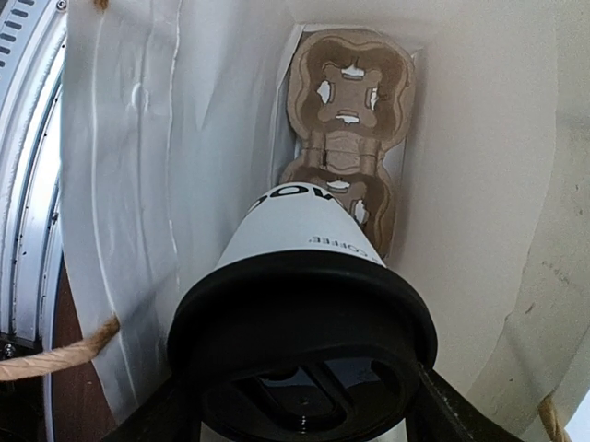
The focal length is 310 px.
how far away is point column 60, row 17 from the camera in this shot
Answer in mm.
161
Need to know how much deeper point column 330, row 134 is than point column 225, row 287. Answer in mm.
204
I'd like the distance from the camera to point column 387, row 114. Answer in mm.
271
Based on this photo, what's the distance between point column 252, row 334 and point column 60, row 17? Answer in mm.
276
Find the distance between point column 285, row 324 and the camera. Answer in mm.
69
